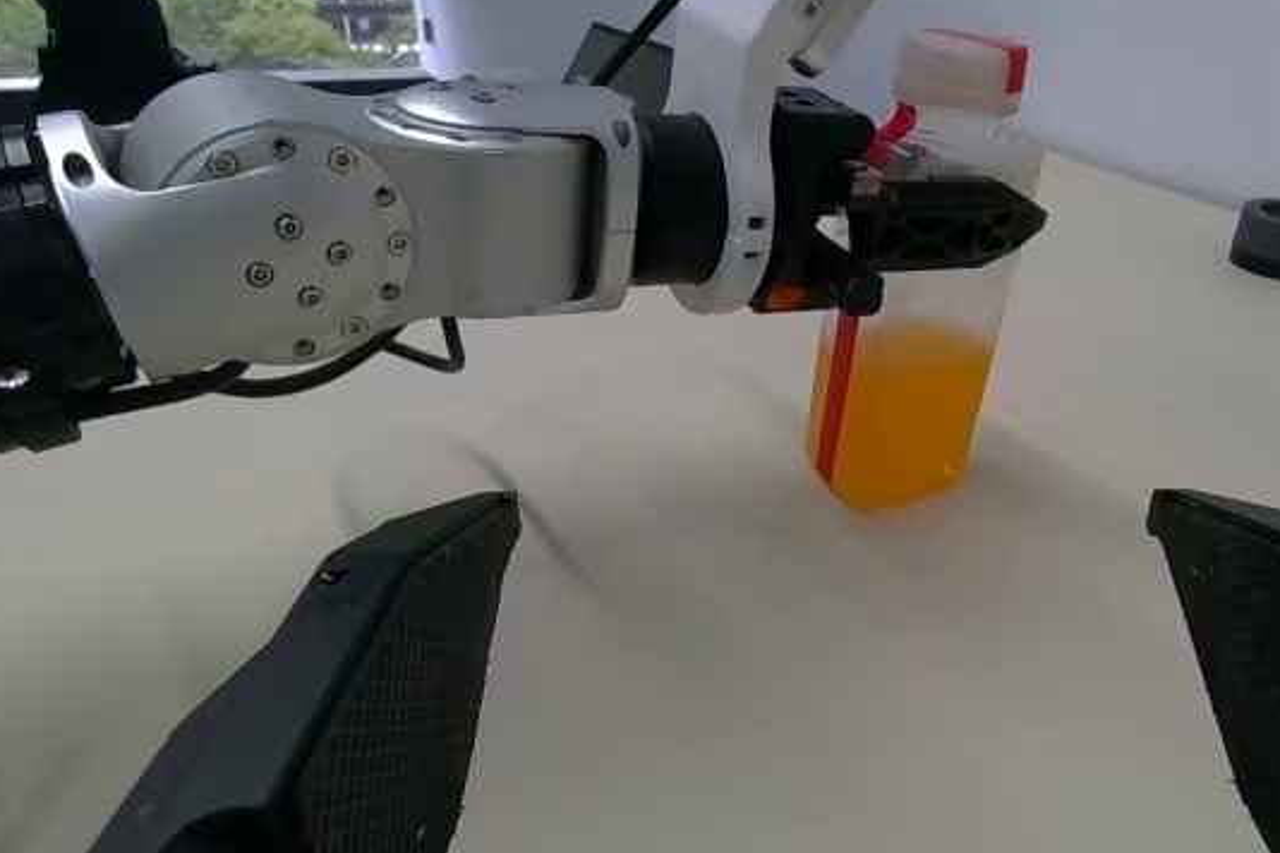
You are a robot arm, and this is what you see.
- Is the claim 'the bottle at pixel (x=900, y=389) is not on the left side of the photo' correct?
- yes
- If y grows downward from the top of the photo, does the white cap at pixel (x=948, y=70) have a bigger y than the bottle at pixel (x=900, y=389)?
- no
